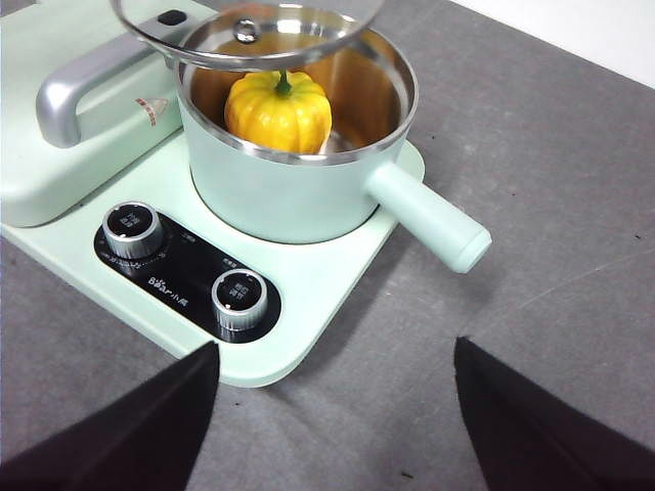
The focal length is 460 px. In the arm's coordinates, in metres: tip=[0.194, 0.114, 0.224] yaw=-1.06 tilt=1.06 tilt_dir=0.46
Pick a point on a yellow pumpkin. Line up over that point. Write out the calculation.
Yellow pumpkin: pixel (276, 109)
Spot straight below the gripper: below the picture
Error right in the picture ≈ -0.036 m
Error up in the picture ≈ 0.226 m
Picture right, in the arm's axes = (cos(yaw), sin(yaw)) = (cos(-1.06), sin(-1.06)) = (0.489, -0.872)
Picture up, in the arm's axes = (-sin(yaw), cos(yaw)) = (0.872, 0.489)
Move = error right × picture right + error up × picture up = -0.036 × (0.489, -0.872) + 0.226 × (0.872, 0.489) = (0.179, 0.142) m
Target = tip + move = (0.194, 0.114) + (0.179, 0.142) = (0.373, 0.256) m
Length of the move = √(0.179² + 0.142²) = 0.228 m
Already lined up (within 0.02 m)? 0.228 ≥ 0.02, so no
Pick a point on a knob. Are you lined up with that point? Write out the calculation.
Knob: pixel (133, 229)
Spot straight below the gripper: below the picture
Error right in the picture ≈ -0.117 m
Error up in the picture ≈ 0.134 m
Picture right, in the arm's axes = (cos(yaw), sin(yaw)) = (cos(-1.06), sin(-1.06)) = (0.489, -0.872)
Picture up, in the arm's axes = (-sin(yaw), cos(yaw)) = (0.872, 0.489)
Move = error right × picture right + error up × picture up = -0.117 × (0.489, -0.872) + 0.134 × (0.872, 0.489) = (0.060, 0.168) m
Target = tip + move = (0.194, 0.114) + (0.060, 0.168) = (0.254, 0.282) m
Length of the move = √(0.060² + 0.168²) = 0.178 m
Lined up (within 0.02 m)? 0.178 ≥ 0.02, so no
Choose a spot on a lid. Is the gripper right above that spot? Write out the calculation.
Lid: pixel (239, 36)
Spot straight below the gripper: below the picture
Error right in the picture ≈ -0.067 m
Error up in the picture ≈ 0.274 m
Picture right, in the arm's axes = (cos(yaw), sin(yaw)) = (cos(-1.06), sin(-1.06)) = (0.489, -0.872)
Picture up, in the arm's axes = (-sin(yaw), cos(yaw)) = (0.872, 0.489)
Move = error right × picture right + error up × picture up = -0.067 × (0.489, -0.872) + 0.274 × (0.872, 0.489) = (0.206, 0.192) m
Target = tip + move = (0.194, 0.114) + (0.206, 0.192) = (0.400, 0.306) m
Length of the move = √(0.206² + 0.192²) = 0.282 m
Lined up (within 0.02 m)? 0.282 ≥ 0.02, so no
